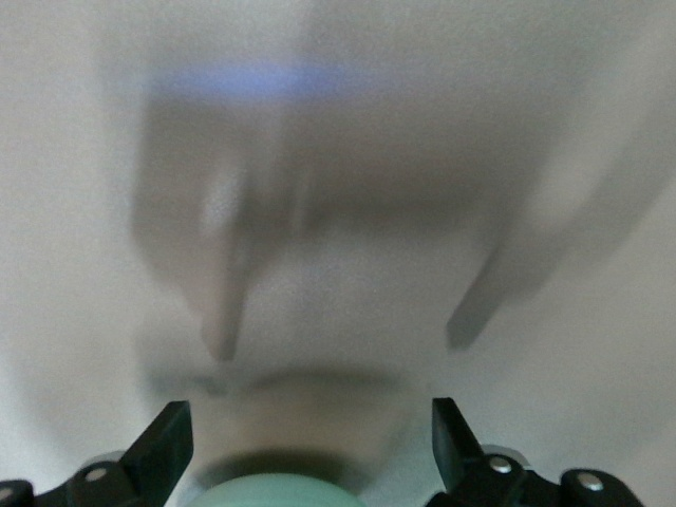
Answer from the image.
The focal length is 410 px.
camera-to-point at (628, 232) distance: 13.3 centimeters
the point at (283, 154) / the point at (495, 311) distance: 9.5 centimeters
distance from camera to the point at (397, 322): 15.3 centimeters
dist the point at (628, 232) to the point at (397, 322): 8.3 centimeters
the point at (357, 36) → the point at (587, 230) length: 9.5 centimeters
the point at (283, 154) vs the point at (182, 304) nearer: the point at (283, 154)
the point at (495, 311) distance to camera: 15.0 centimeters
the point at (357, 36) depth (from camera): 10.1 centimeters
